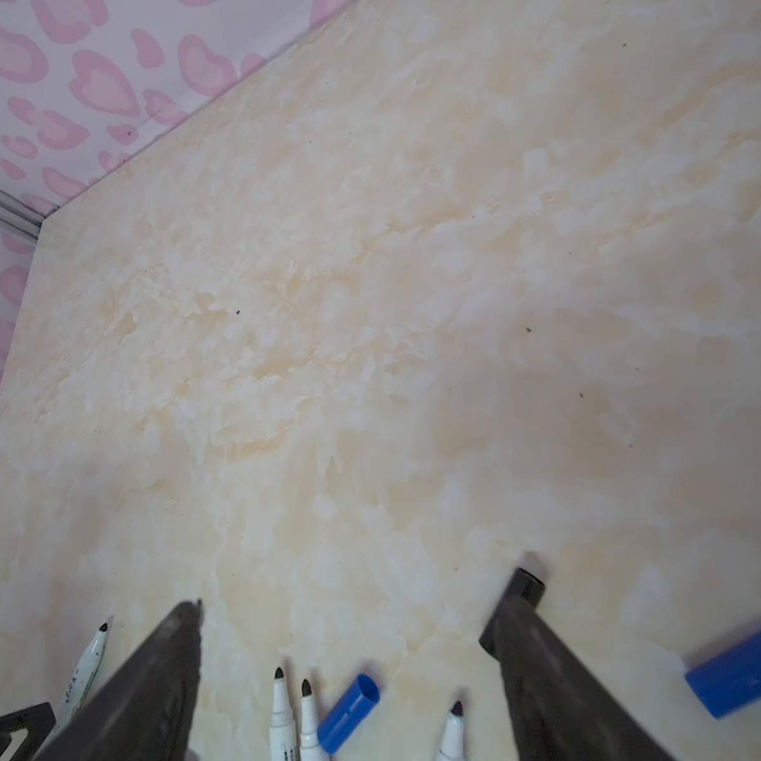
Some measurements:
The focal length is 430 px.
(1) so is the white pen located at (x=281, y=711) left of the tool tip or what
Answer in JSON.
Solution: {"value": true}
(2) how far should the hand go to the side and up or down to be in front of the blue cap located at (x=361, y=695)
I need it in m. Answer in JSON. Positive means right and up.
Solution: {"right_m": 0.01, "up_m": -0.12}
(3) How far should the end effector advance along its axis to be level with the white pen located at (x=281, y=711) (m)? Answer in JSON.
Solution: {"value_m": 0.06}
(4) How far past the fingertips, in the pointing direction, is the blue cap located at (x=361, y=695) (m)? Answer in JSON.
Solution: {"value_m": 0.05}
